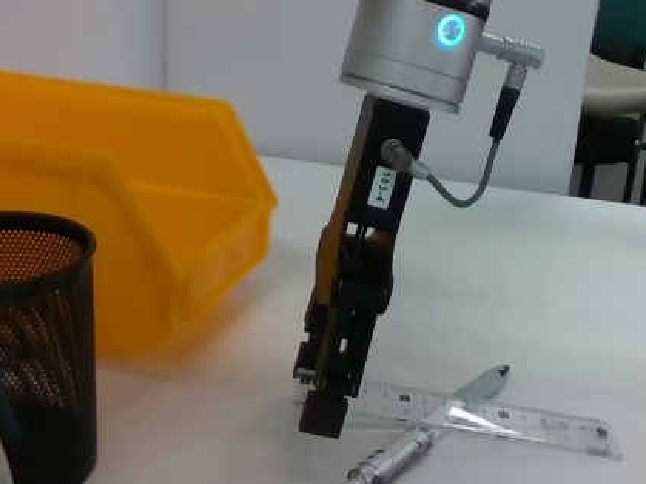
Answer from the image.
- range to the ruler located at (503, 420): 19 in
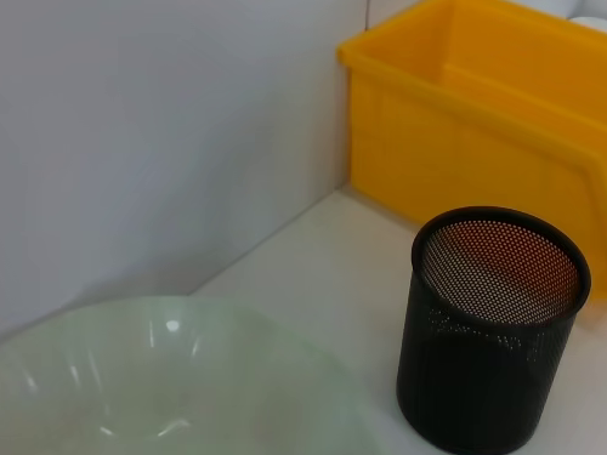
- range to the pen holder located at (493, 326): 13 in
